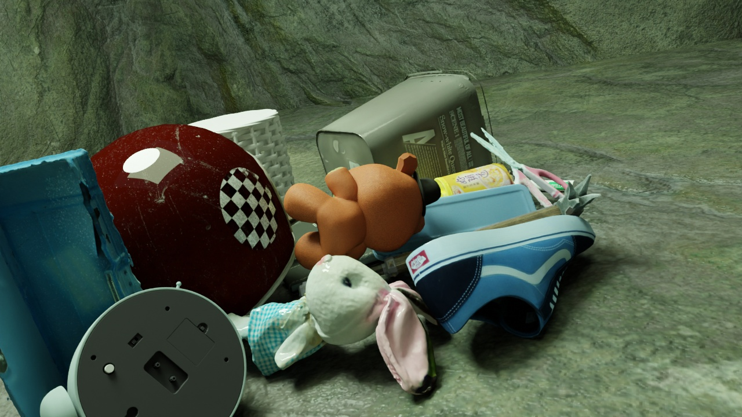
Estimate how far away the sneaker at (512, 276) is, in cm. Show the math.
Opposite edges: (409, 272), (595, 238)
Actual size across the line of sight ≈ 17.8 cm
Apparent size = √((595 - 409)² + (272 - 238)²) = 189 px
Focal length ≈ 530 px
Distance = focal length · actual size / apparent size = 530 · 17.8 / 189 = 49.9 cm
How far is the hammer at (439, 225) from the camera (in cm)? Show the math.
Opposite edges: (296, 240), (581, 187)
Actual size across the line of sight ≈ 31.8 cm
Apparent size = √((581 - 296)² + (240 - 187)²) = 290 px
Distance = focal length · actual size / apparent size = 530 · 31.8 / 290 = 58.1 cm
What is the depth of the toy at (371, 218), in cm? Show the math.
Opposite edges: (291, 217), (436, 184)
Actual size across the line of sight ≈ 16.3 cm
Apparent size = √((436 - 291)² + (217 - 184)²) = 149 px
Distance = focal length · actual size / apparent size = 530 · 16.3 / 149 = 58.0 cm
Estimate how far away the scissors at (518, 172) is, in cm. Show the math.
Opposite edges: (473, 132), (554, 198)
Actual size across the line of sight ≈ 14.2 cm
Apparent size = √((554 - 473)² + (198 - 132)²) = 104 px
Distance = focal length · actual size / apparent size = 530 · 14.2 / 104 = 72.4 cm
